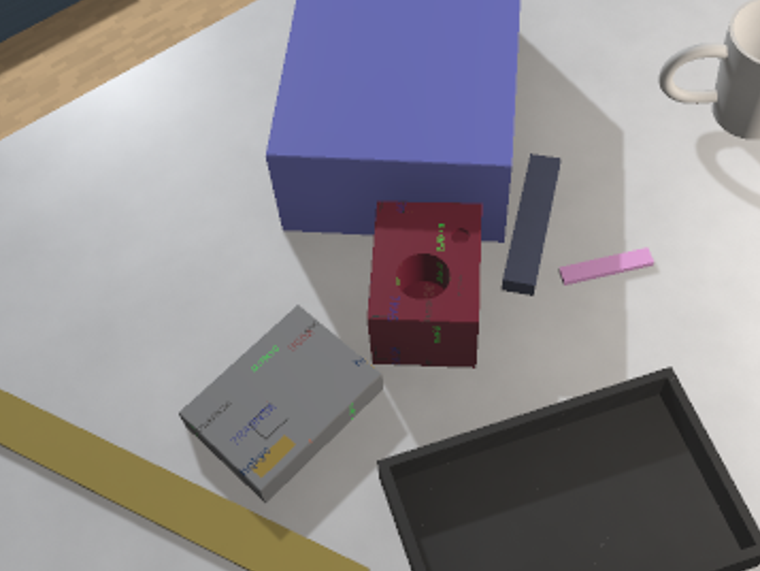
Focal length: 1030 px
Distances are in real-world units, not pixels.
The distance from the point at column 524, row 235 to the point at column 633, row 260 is 7.7 cm.
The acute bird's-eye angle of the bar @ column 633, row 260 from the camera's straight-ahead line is 82°.
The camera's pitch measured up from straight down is 32°.
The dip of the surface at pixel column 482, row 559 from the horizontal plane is 0°.
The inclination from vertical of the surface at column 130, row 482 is 90°.
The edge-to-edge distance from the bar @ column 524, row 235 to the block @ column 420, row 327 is 1.6 cm.
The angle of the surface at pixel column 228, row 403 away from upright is 90°.
